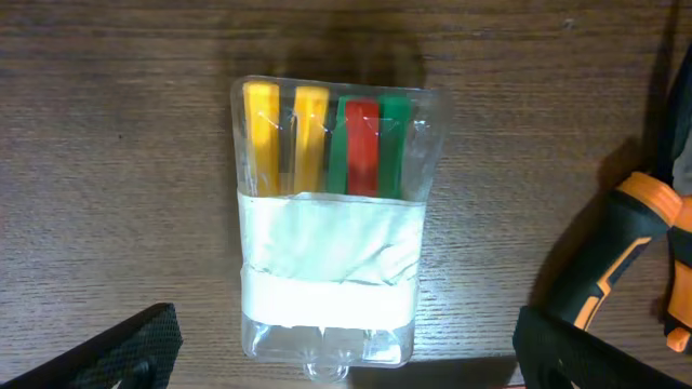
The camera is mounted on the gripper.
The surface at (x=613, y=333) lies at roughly 0.194 metres from the camera.
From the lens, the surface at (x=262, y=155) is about 0.112 metres away.
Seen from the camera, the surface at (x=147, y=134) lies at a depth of 0.131 metres.
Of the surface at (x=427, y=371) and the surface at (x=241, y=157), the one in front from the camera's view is the surface at (x=241, y=157).
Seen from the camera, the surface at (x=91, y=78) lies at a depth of 0.121 metres.
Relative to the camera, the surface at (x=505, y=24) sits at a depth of 0.126 metres.
